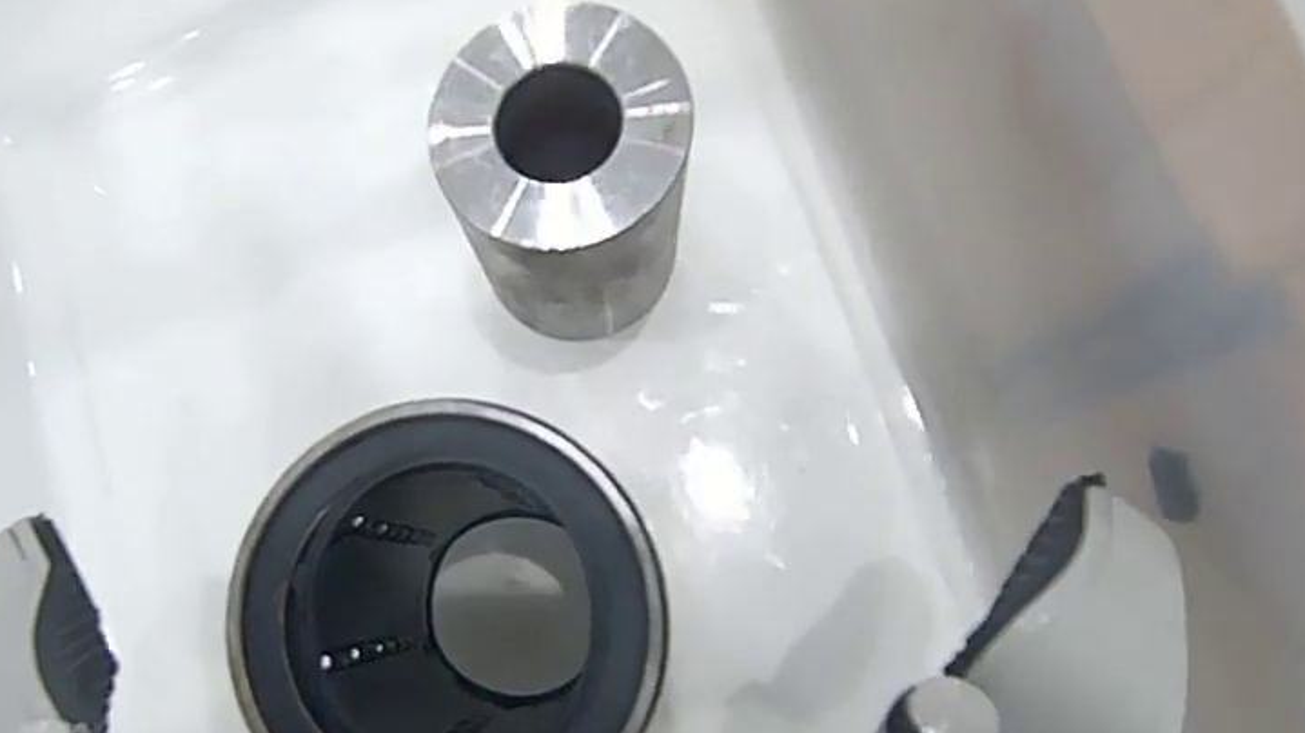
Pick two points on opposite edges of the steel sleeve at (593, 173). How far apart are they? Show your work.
Physical span ≈ 3.7 cm
Edge pixels: (428, 151), (684, 185)
Span in pixels = √((684 - 428)² + (185 - 151)²) = 258 px
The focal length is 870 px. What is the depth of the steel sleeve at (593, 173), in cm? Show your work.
Distance = focal length × physical span / span in pixels = 870 × 3.7 / 258 = 12.5 cm
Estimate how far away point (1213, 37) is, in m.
0.076
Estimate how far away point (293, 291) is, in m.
0.180
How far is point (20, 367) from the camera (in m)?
0.185
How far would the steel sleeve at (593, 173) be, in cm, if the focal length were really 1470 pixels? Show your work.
Distance = focal length × physical span / span in pixels = 1470 × 3.7 / 258 = 21.1 cm
